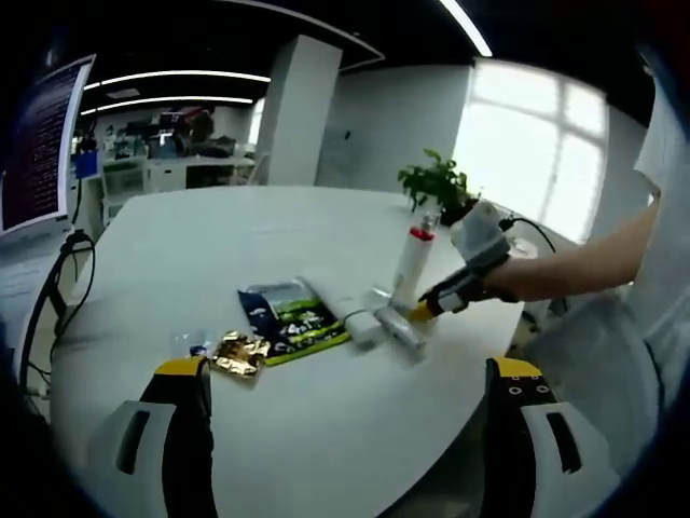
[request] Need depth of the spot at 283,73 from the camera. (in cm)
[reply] 215.4 centimeters
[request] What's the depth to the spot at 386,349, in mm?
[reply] 295 millimeters
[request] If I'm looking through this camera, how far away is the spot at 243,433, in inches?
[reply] 5.9 inches
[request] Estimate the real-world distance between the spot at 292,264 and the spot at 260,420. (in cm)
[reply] 31.5 centimeters
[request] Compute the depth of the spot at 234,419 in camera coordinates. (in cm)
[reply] 15.9 centimeters
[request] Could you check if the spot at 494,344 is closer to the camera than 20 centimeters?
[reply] no
